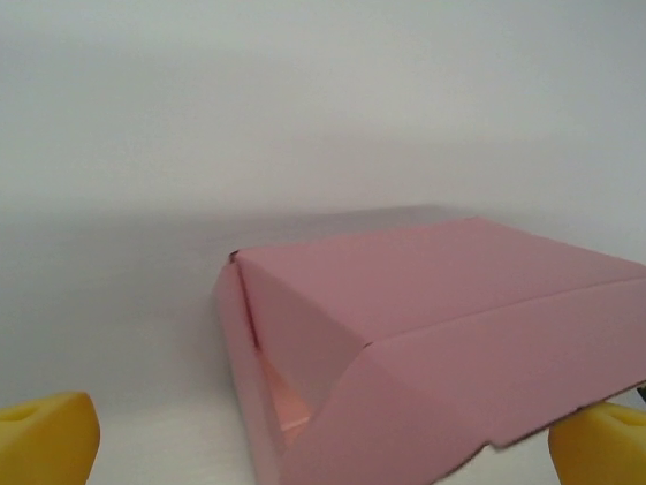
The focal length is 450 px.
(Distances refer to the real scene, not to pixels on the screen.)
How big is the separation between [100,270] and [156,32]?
14.7 cm

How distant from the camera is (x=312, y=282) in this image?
6.09 inches

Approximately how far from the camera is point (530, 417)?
7.9cm

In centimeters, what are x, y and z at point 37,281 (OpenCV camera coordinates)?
(-12.5, 1.7, 19.7)

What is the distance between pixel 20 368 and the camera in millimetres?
183

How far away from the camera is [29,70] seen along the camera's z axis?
0.750 feet

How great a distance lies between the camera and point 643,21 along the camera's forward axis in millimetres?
520

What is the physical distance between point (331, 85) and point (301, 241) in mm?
116

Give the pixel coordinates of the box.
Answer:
(443,321)

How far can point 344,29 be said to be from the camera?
32.6 centimetres

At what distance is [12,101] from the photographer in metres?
0.22

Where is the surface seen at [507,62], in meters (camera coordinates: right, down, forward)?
(0.159, -0.154, 0.389)

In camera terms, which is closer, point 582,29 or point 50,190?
point 50,190

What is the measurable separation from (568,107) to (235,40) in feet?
0.97

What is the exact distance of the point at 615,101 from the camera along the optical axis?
1.428 ft

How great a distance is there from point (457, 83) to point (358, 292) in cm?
26.8

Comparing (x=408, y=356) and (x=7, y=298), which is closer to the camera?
(x=408, y=356)

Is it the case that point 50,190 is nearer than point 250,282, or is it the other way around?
point 250,282
